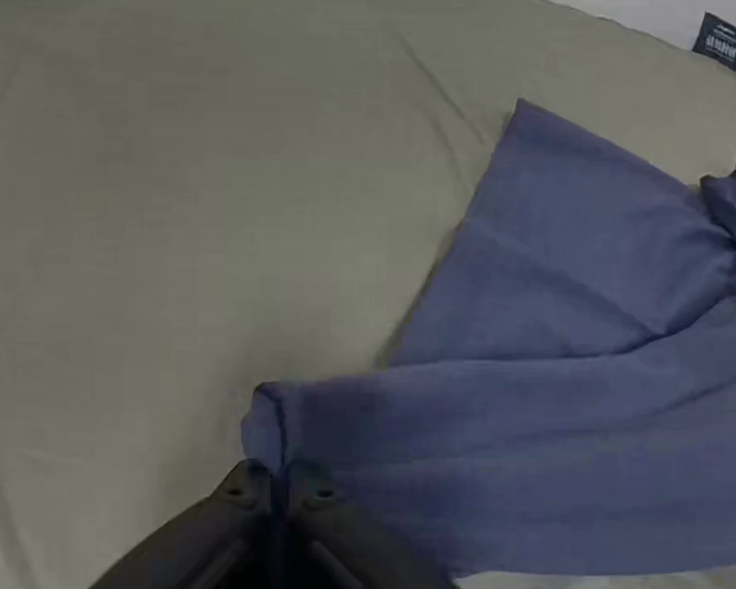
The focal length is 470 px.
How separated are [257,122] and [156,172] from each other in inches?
3.58

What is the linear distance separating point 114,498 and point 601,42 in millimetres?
933

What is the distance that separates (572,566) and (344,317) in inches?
6.22

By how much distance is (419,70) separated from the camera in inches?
17.23

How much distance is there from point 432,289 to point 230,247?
0.367ft

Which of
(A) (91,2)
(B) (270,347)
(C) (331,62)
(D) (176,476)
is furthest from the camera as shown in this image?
(A) (91,2)

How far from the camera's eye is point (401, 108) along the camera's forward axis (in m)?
0.375

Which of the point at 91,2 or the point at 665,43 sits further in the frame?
the point at 665,43

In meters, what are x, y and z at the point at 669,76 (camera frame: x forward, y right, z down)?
(0.676, 0.558, -0.371)

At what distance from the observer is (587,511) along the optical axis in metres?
0.179

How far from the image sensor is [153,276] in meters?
0.224

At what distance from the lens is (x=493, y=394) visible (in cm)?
19.8

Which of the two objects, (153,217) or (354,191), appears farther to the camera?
(354,191)

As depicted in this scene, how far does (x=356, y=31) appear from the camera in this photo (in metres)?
0.492

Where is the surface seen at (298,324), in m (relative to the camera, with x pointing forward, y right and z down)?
(0.223, -0.033, 0.015)

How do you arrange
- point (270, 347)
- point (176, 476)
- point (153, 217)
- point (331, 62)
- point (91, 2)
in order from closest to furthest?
1. point (176, 476)
2. point (270, 347)
3. point (153, 217)
4. point (331, 62)
5. point (91, 2)

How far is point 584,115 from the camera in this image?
1.448ft

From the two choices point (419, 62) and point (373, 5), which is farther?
point (373, 5)

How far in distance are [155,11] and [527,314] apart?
56.0 cm

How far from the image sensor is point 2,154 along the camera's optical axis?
26.9cm

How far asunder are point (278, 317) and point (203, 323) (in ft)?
0.120

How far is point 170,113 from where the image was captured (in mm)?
324

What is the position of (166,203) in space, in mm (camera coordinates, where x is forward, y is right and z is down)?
(260, -121, -55)
